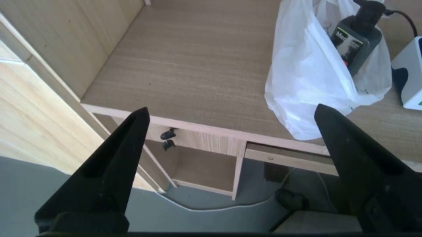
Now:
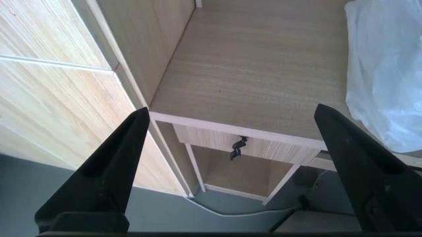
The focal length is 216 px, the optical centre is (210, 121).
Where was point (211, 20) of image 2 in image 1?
[156, 18]
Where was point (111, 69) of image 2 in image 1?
[21, 60]
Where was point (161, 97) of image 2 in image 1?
[94, 89]
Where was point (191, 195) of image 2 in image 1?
[162, 191]
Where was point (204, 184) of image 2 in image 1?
[173, 179]
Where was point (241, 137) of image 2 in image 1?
[169, 128]
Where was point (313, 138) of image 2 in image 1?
[229, 128]
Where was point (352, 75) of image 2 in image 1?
[272, 68]
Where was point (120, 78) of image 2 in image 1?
[35, 69]
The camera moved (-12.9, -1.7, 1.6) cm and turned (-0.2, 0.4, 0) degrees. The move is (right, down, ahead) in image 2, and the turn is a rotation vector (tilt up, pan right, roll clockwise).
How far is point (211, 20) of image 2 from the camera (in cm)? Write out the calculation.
Same point in image 1: (156, 18)
Lens distortion: small
Without the rotation = (156, 18) rotated by (0.2, -0.4, 0) degrees = (154, 17)
Parallax in x = 154 − 211 = -57 px
Pixels from centre = 154 − 210 = -56 px
Depth = (focal length × move right − pixels from centre × move ahead) ÷ parallax = (216 × (-12.9) − (-56) × 1.6) ÷ (-57) = (-2786.4 − (-89.6)) ÷ (-57) = -2696.8 ÷ (-57) = 47.3 cm
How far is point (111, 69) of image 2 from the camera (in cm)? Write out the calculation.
Same point in image 1: (21, 60)
Lens distortion: small
Without the rotation = (21, 60) rotated by (0.2, -0.4, 0) degrees = (18, 59)
Parallax in x = 18 − 111 = -93 px
Pixels from centre = 18 − 210 = -192 px
Depth = (focal length × move right − pixels from centre × move ahead) ÷ parallax = (216 × (-12.9) − (-192) × 1.6) ÷ (-93) = (-2786.4 − (-307.2)) ÷ (-93) = -2479.2 ÷ (-93) = 26.7 cm
